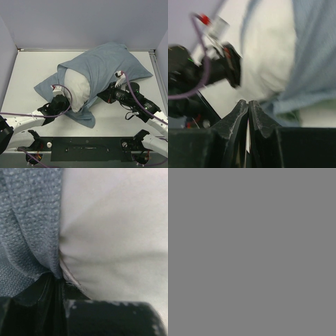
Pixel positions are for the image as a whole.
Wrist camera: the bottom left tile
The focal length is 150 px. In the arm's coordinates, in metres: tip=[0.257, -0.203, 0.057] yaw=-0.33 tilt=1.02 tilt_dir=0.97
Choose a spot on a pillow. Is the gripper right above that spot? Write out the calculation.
Pillow: at (142, 231)
Spot straight below the gripper: (56, 271)
Gap right in the picture ≈ 0.032 m
Gap up in the picture ≈ 0.028 m
Picture right, in the arm's axes = (cos(yaw), sin(yaw)) = (cos(-0.33), sin(-0.33)) = (0.946, -0.324)
Picture up, in the arm's axes = (-sin(yaw), cos(yaw)) = (0.324, 0.946)
Move = gap right × picture right + gap up × picture up = 0.032 × (0.946, -0.324) + 0.028 × (0.324, 0.946) = (0.039, 0.016) m
Goal = tip + move = (0.257, -0.203) + (0.039, 0.016) = (0.296, -0.187) m
Distance to move = √(0.039² + 0.016²) = 0.042 m
Lined up (within 0.02 m)? 0.042 ≥ 0.02, so no
